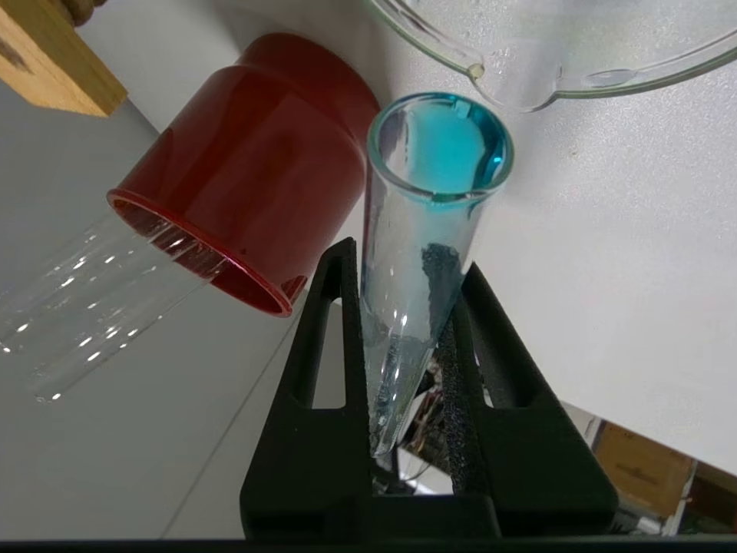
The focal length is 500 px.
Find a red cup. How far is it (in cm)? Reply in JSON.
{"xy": [248, 173], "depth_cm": 16.9}
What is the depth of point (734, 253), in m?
0.173
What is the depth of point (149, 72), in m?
0.293
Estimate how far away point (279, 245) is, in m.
0.174
